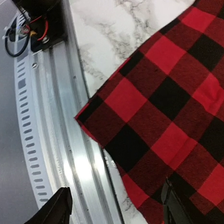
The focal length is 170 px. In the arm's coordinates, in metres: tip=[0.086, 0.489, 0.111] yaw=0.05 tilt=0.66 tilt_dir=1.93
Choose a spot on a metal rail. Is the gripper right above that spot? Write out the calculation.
Metal rail: at (72, 157)
Spot straight below the gripper: (130, 171)
Error right in the picture ≈ -0.077 m
Error up in the picture ≈ 0.013 m
Picture right, in the arm's axes = (cos(yaw), sin(yaw)) = (cos(0.05), sin(0.05)) = (0.999, 0.050)
Picture up, in the arm's axes = (-sin(yaw), cos(yaw)) = (-0.050, 0.999)
Move = error right × picture right + error up × picture up = -0.077 × (0.999, 0.050) + 0.013 × (-0.050, 0.999) = (-0.078, 0.009) m
New position = tip + move = (0.086, 0.489) + (-0.078, 0.009) = (0.008, 0.498) m
Length of the move = √((-0.078)² + 0.009²) = 0.079 m
Lined up (within 0.02 m)? 0.079 ≥ 0.02, so no
